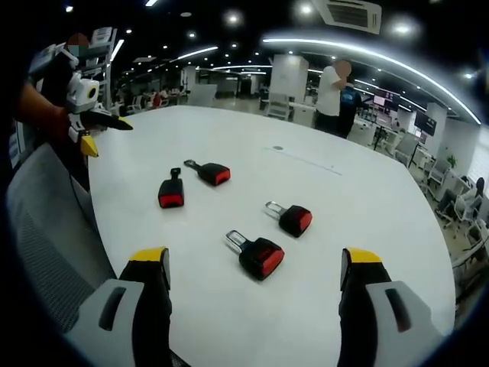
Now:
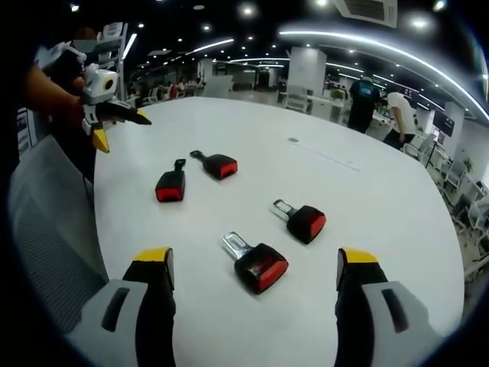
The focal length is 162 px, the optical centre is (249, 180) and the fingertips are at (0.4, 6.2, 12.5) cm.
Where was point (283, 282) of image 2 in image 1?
[280, 270]
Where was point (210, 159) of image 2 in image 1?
[204, 167]
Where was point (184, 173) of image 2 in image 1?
[182, 181]
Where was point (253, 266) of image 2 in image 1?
[256, 256]
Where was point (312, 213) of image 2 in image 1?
[300, 211]
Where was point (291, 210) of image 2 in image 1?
[281, 210]
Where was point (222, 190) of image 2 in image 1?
[218, 196]
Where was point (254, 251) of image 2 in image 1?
[255, 245]
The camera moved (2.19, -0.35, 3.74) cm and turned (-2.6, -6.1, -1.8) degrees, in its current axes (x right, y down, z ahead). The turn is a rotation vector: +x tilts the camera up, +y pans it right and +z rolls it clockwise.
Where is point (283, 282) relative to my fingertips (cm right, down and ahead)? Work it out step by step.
Same point in image 1: (280, 270)
Lens distortion: too large to triangulate
Estimated depth: about 16.3 cm
Right of the camera: about 4.0 cm
Down from the camera: about 12.2 cm
Offset = (right, down, depth) - fingertips = (4.0, 12.2, 16.3) - (0.4, 6.2, 12.5) = (3.6, 6.0, 3.8) cm
Between the fingers? no
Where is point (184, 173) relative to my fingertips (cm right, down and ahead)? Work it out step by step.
Same point in image 1: (182, 181)
Lens distortion: small
With the camera's turn undone = (182, 181) rotated by (2.6, 6.1, 1.8) degrees = (201, 172)
Disparity in x = 201 - 184 = 17 px
Pixels from centre = 201 - 249 = -48 px
Depth = (focal length * move right - pixels from centre * move ahead) / disparity = (162 * 2.19 - (-48) * 3.74) / 17 = (354.78 - (-179.52)) / 17 = 534.3 / 17 = 31.4 cm
Right of the camera: about -13.4 cm
Down from the camera: about -1.5 cm
Offset = (right, down, depth) - fingertips = (-13.4, -1.5, 31.4) - (0.4, 6.2, 12.5) = (-13.8, -7.7, 18.9) cm
Between the fingers? no
